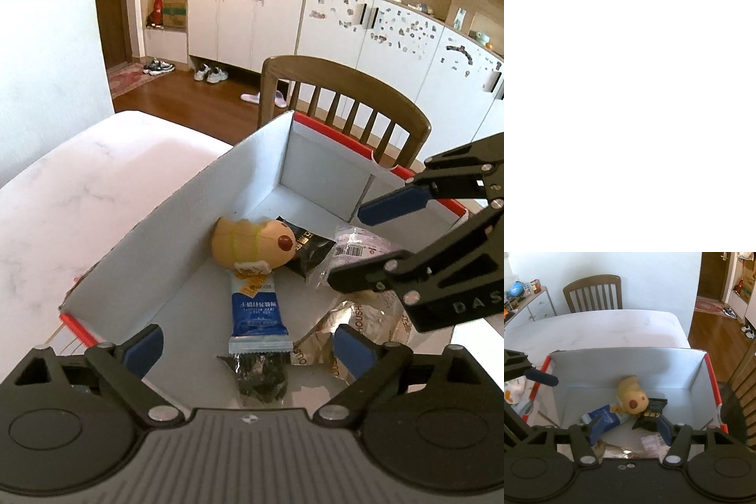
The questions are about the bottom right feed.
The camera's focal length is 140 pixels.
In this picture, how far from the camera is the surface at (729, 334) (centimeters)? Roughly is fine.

161 centimeters

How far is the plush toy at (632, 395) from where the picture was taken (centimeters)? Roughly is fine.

23 centimeters

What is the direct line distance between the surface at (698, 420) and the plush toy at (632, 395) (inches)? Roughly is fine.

5 inches

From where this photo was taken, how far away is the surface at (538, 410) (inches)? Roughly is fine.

8 inches

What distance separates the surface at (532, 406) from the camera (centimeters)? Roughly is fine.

19 centimeters

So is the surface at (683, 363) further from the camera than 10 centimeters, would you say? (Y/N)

Y

